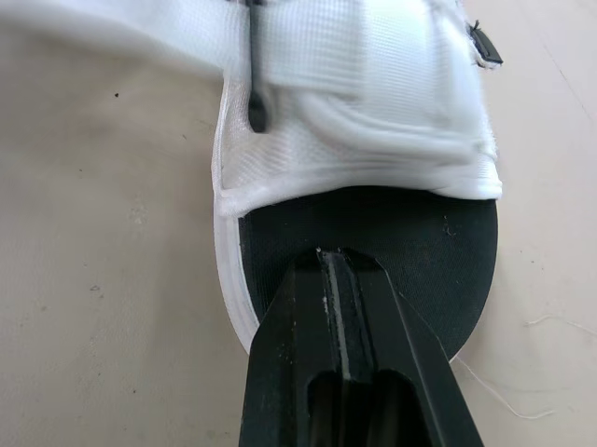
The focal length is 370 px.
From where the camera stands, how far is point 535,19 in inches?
8.89

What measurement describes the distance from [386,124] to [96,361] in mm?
84

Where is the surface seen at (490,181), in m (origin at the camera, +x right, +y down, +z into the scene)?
(0.061, -0.014, 0.117)

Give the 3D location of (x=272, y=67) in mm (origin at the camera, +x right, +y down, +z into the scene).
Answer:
(-6, -35, 81)

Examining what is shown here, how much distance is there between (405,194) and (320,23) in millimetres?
51

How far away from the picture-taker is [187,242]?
0.317 feet

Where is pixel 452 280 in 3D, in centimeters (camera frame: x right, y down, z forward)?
(4.6, 1.7, 11.0)

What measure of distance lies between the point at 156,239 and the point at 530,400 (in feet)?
0.383

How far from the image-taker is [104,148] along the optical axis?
0.103m

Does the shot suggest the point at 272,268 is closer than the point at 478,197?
Yes

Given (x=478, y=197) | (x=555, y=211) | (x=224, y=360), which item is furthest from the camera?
(x=555, y=211)

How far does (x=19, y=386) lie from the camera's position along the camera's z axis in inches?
2.95

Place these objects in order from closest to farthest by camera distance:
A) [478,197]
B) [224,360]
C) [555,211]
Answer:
[224,360], [478,197], [555,211]

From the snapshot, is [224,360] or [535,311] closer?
[224,360]

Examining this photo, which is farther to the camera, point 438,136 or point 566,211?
point 566,211

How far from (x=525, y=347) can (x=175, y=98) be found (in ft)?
0.447

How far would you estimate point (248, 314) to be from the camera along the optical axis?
3.54 inches

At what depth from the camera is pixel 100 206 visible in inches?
3.76

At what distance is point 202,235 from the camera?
0.321 feet

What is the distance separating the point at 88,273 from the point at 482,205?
117 mm

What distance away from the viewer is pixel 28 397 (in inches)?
2.93

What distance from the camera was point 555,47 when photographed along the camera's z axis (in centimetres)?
21.8

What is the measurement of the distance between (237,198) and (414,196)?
51 millimetres
